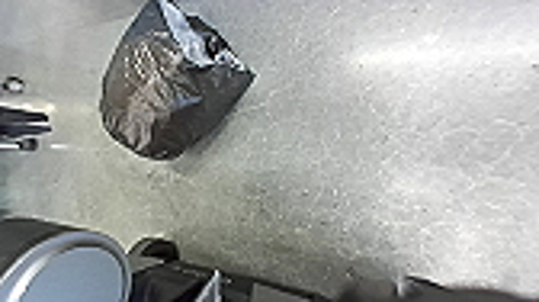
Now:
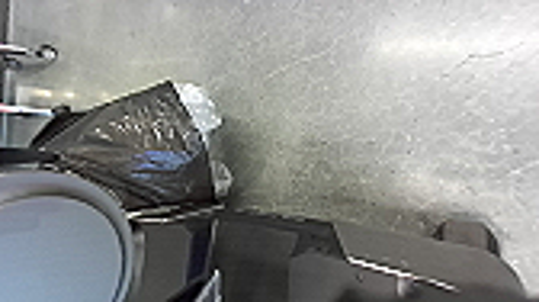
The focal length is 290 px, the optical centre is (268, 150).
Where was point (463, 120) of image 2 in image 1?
[380, 178]
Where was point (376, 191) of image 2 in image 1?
[310, 241]
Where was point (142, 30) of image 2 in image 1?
[101, 69]
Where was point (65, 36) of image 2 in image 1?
[32, 69]
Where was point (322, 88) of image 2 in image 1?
[261, 139]
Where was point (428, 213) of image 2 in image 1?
[354, 265]
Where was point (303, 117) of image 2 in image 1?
[245, 165]
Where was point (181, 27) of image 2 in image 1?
hidden
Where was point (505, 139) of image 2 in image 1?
[415, 200]
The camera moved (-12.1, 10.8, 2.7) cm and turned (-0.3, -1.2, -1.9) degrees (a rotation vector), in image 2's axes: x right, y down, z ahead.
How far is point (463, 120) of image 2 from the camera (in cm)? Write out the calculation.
Match in image 1: (380, 178)
Lens distortion: small
Without the rotation = (380, 178) rotated by (0.3, 1.2, 1.9) degrees = (386, 181)
Parallax in x = 386 - 463 = -77 px
Pixels from centre = 386 - 268 = 118 px
Depth = (focal length * move right - pixels from centre * move ahead) / parallax = (290 * (-12.1) - 118 * 2.7) / (-77) = (-3509 - 318.6) / (-77) = -3827.6 / (-77) = 49.7 cm
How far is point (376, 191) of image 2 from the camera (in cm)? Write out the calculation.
Match in image 1: (310, 241)
Lens distortion: small
Without the rotation = (310, 241) rotated by (0.3, 1.2, 1.9) degrees = (313, 241)
Parallax in x = 313 - 376 = -63 px
Pixels from centre = 313 - 268 = 45 px
Depth = (focal length * move right - pixels from centre * move ahead) / parallax = (290 * (-12.1) - 45 * 2.7) / (-63) = (-3509 - 121.5) / (-63) = -3630.5 / (-63) = 57.6 cm
